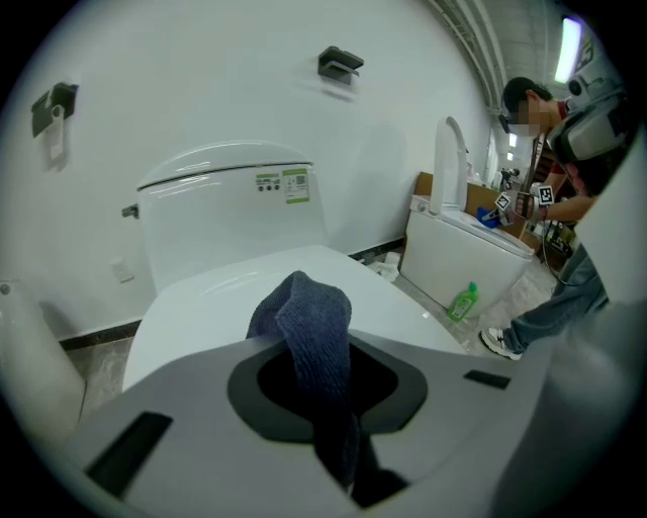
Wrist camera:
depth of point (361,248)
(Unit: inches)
Close to 40.7 inches.

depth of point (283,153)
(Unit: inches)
Close to 10.7 inches.

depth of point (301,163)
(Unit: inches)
Close to 11.5 inches.

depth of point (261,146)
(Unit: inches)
Close to 9.8 inches.

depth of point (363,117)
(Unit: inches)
Close to 22.9 inches.

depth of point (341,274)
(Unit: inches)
Close to 8.7 inches.

